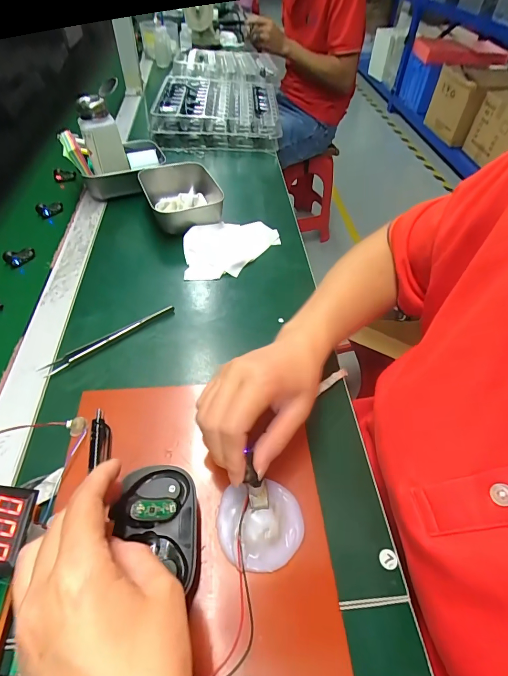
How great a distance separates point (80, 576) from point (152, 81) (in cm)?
108.0

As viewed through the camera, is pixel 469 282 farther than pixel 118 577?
Yes

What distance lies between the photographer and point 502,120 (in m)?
2.176

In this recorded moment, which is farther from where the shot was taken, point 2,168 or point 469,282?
point 2,168

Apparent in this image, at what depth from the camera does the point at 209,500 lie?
0.280 m

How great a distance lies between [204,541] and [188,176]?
477 millimetres

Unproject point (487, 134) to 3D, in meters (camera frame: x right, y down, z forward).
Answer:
(1.462, -1.276, 2.259)

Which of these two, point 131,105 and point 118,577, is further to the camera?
point 131,105

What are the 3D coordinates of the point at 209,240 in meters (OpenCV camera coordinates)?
(-0.060, -0.132, 0.491)

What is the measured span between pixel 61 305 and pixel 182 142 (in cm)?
40.9

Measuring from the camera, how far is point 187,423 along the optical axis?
31.8 centimetres

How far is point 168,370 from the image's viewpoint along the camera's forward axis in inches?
14.68

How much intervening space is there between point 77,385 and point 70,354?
0.119ft

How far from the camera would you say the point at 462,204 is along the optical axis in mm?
282

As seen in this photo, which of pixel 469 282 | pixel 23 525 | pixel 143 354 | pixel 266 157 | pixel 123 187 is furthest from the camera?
pixel 266 157

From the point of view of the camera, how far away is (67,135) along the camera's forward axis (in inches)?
19.72

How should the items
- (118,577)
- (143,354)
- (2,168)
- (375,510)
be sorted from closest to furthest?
(118,577)
(375,510)
(143,354)
(2,168)

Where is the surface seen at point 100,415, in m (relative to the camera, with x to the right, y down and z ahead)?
(-0.132, 0.067, 0.309)

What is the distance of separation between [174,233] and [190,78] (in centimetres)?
40.5

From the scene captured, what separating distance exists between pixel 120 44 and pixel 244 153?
337 mm

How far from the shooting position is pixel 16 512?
22.9 centimetres

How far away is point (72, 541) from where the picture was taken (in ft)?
0.549

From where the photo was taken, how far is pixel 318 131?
133.4cm
